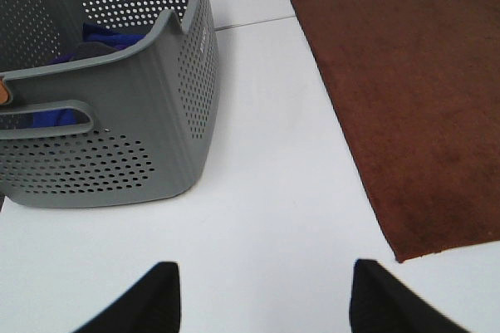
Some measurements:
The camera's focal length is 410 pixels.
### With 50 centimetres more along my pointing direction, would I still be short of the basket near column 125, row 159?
no

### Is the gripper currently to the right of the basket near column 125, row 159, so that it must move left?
yes

